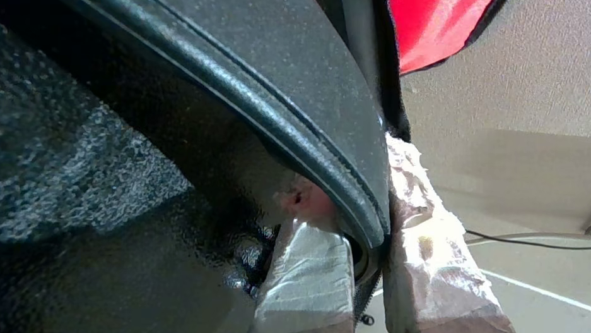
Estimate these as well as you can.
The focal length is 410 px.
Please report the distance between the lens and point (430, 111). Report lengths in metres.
0.404 m

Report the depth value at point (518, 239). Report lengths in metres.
0.518 m

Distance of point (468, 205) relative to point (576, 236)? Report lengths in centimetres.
12.6 cm

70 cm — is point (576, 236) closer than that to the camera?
yes

